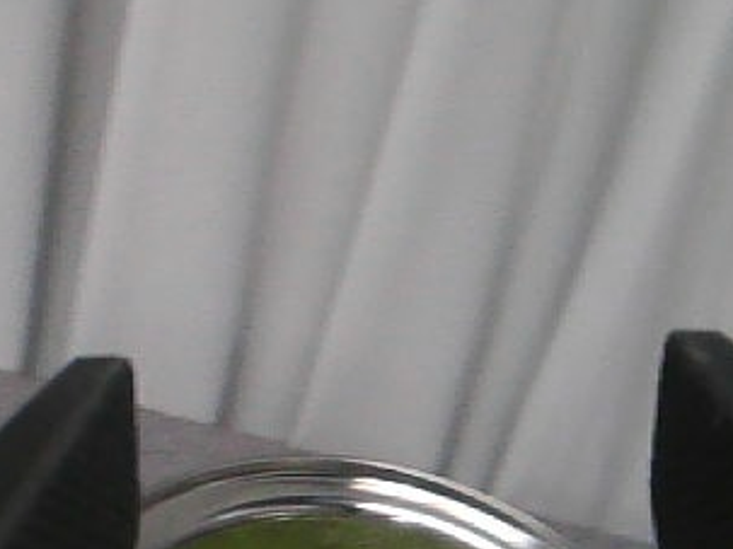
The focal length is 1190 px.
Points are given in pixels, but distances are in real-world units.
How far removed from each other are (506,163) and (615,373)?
0.14 meters

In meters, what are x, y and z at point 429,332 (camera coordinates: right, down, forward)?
(0.036, 0.033, 0.700)

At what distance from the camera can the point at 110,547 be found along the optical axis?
11.3 cm

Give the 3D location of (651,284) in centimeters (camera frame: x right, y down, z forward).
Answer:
(16.1, 0.5, 68.2)

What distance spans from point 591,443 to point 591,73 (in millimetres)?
226

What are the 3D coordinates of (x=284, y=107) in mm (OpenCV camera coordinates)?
(-46, -93, 666)

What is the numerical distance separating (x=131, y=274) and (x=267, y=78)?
0.14m

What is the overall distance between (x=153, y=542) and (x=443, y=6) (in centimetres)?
29.6

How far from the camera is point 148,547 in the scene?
0.45 meters

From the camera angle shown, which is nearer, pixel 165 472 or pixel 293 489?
pixel 293 489

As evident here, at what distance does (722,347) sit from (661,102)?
52.1 centimetres

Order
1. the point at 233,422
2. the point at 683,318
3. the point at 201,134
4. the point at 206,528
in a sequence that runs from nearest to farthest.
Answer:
the point at 206,528 → the point at 201,134 → the point at 683,318 → the point at 233,422

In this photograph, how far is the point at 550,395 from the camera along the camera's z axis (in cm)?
70.8

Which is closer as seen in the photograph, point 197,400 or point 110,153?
point 110,153

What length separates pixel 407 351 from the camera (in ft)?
2.31

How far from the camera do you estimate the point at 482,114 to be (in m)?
0.64

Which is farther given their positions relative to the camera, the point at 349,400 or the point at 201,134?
the point at 349,400

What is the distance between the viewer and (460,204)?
26.13 inches

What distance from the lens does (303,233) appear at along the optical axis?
69.3 centimetres

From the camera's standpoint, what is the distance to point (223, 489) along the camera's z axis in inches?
18.80

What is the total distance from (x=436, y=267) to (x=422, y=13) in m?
0.15

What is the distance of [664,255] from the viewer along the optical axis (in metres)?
0.67

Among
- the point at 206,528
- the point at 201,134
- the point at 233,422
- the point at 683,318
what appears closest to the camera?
the point at 206,528
